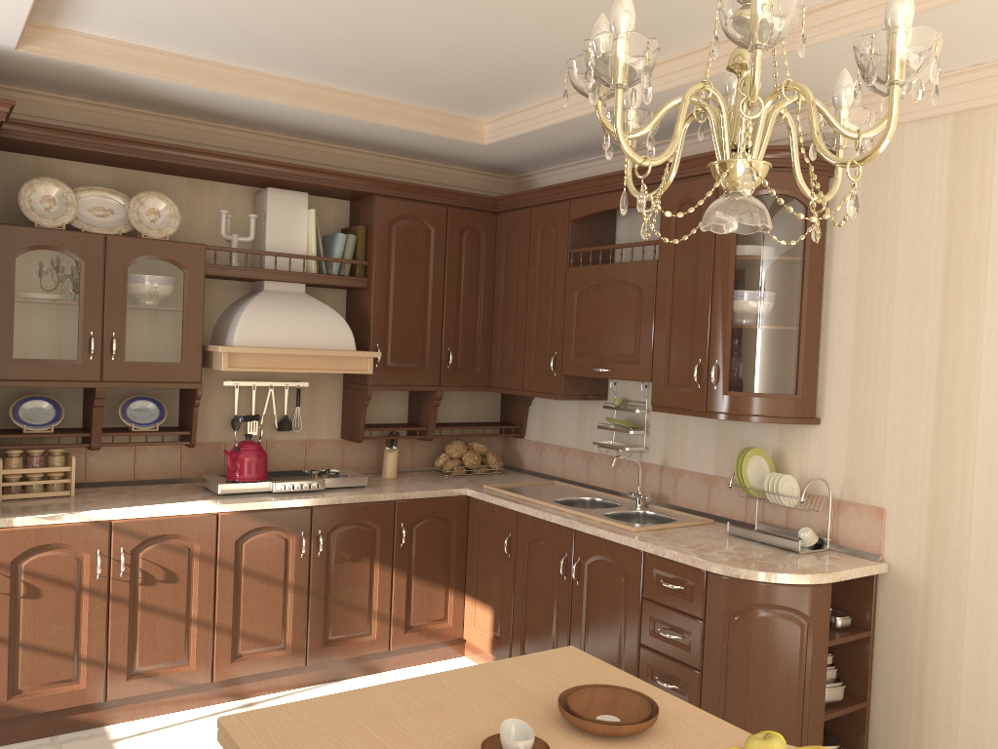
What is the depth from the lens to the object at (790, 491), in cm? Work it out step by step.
Opposite edges: (786, 474), (791, 507)
True size parallel to the image plane ≈ 12.7 cm
Size in the image = √((791 − 786)² + (507 − 474)²) = 33 px
Focal length ≈ 860 px
Depth = focal length × true size ÷ size in the image = 860 × 12.7 ÷ 33 = 331.0 cm
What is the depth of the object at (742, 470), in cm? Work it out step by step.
Opposite edges: (747, 446), (746, 493)
True size parallel to the image plane ≈ 18.4 cm
Size in the image = √((747 − 746)² + (493 − 446)²) = 47 px
Depth = focal length × true size ÷ size in the image = 860 × 18.4 ÷ 47 = 336.7 cm
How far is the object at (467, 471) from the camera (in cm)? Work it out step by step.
Opposite edges: (432, 472), (503, 469)
True size parallel to the image plane ≈ 38.4 cm
Size in the image = √((503 − 432)² + (472 − 469)²) = 71 px
Depth = focal length × true size ÷ size in the image = 860 × 38.4 ÷ 71 = 465.1 cm
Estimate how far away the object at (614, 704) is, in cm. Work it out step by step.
Opposite edges: (567, 699), (650, 708)
True size parallel to the image plane ≈ 17.1 cm
Size in the image = √((650 − 567)² + (708 − 699)²) = 83 px
Depth = focal length × true size ÷ size in the image = 860 × 17.1 ÷ 83 = 177.2 cm
